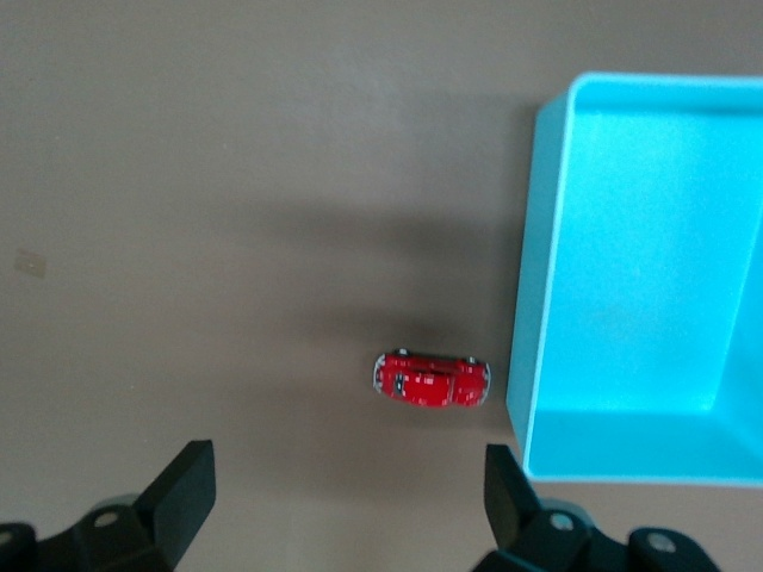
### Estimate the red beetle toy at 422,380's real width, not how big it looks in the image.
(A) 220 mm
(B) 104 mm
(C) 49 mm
C

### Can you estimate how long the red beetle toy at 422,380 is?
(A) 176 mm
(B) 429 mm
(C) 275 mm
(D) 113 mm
D

